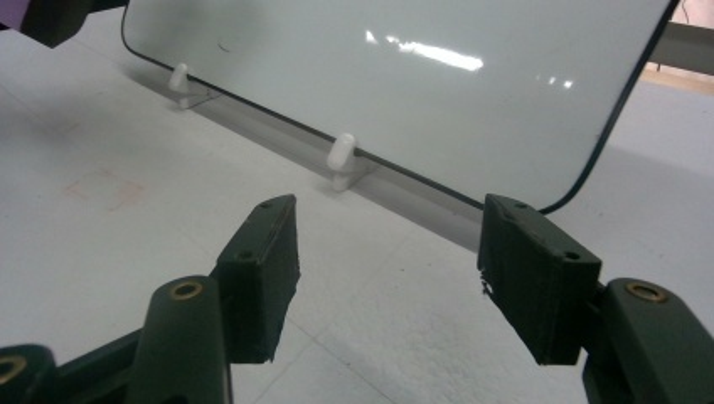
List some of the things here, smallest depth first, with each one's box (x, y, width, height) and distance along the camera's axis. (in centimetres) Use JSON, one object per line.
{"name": "white glass board", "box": [123, 0, 552, 210], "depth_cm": 18.7}
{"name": "white plastic peg", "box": [327, 133, 43, 59], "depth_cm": 21.9}
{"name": "white plastic peg", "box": [168, 62, 44, 47], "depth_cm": 30.1}

